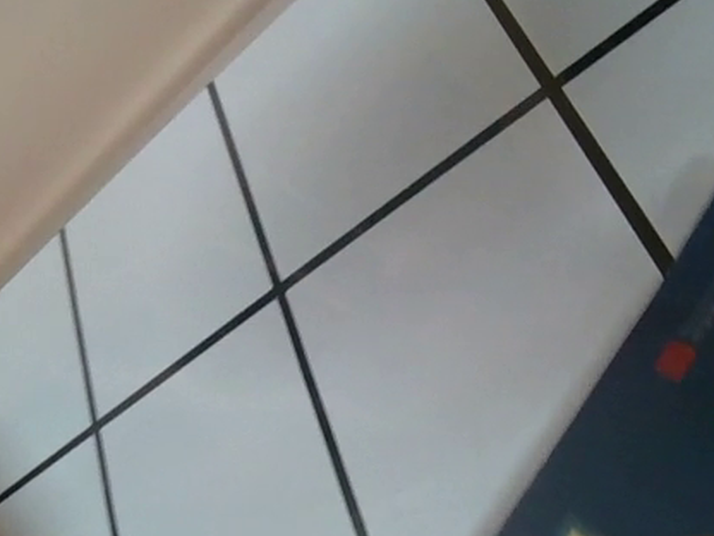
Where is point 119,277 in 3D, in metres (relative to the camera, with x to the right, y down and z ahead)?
(-0.095, 0.004, 0.271)

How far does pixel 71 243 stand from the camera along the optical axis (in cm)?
29.8

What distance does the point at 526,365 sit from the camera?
16.5cm

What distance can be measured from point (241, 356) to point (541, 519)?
114mm

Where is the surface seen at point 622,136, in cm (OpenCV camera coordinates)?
(6.4, -3.2, 16.8)

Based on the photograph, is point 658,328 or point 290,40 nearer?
point 658,328

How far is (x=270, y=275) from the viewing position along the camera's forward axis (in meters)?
0.22

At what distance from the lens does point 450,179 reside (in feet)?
0.63

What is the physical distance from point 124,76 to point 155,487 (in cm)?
16.9

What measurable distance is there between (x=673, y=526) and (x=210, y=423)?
145 mm

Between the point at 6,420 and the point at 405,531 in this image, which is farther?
the point at 6,420

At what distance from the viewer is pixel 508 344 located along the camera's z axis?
169 millimetres

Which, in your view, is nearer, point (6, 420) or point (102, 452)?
point (102, 452)

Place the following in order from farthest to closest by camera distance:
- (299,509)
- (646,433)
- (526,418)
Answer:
(299,509)
(526,418)
(646,433)

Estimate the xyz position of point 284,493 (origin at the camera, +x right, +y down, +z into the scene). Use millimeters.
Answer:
(-22, 67, 196)

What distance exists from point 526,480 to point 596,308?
4.4cm

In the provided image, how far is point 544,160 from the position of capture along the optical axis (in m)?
0.18

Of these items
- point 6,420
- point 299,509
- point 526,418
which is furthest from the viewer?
point 6,420

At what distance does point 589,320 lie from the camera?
16.0 cm

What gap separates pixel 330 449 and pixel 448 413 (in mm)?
39

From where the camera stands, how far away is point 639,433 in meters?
0.14

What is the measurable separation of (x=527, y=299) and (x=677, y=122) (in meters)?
0.05

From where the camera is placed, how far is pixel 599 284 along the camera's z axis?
0.528 ft
